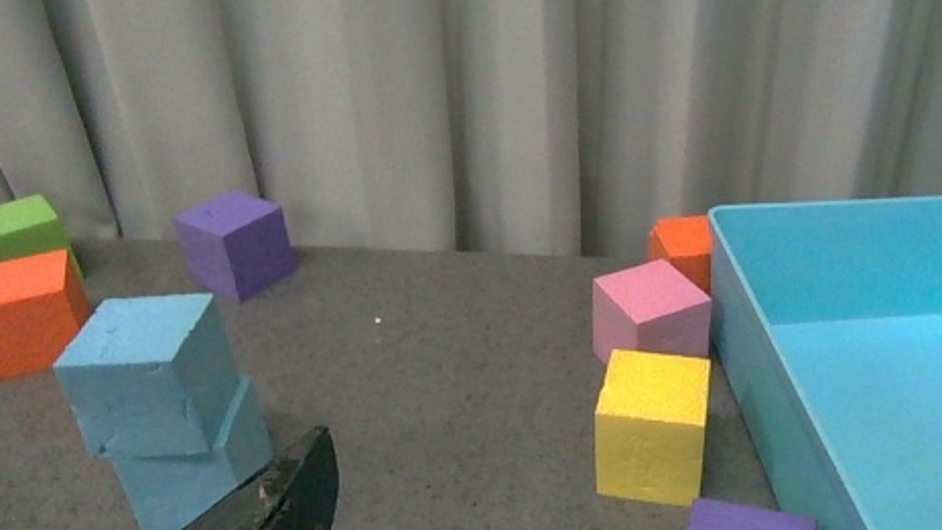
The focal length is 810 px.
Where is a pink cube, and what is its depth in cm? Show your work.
Pixel: (650, 309)
Edges: (594, 312), (710, 307)
Span in pixels = √((710 - 594)² + (312 - 307)²) = 116 px
Actual span ≈ 7.6 cm
Distance from the camera = focal length · actual span / span in pixels = 810 · 7.6 / 116 = 53.1 cm
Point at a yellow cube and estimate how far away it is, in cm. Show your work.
Pixel: (650, 419)
Edges: (643, 499), (656, 353)
Span in pixels = √((656 - 643)² + (499 - 353)²) = 147 px
Actual span ≈ 8.1 cm
Distance from the camera = focal length · actual span / span in pixels = 810 · 8.1 / 147 = 44.6 cm
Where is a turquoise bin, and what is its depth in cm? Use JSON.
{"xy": [894, 334], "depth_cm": 58.6}
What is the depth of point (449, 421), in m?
0.51
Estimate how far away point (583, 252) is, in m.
0.75
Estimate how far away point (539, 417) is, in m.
0.51
